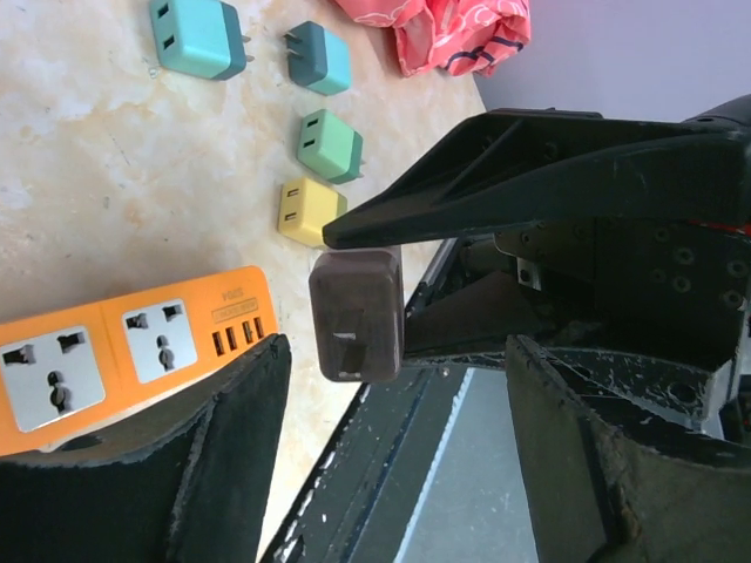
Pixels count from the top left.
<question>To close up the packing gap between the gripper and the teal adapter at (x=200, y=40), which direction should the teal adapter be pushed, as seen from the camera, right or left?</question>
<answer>right</answer>
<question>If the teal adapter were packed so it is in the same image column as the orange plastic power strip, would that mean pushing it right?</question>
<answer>no</answer>
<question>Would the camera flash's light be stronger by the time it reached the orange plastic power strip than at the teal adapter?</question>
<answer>yes</answer>
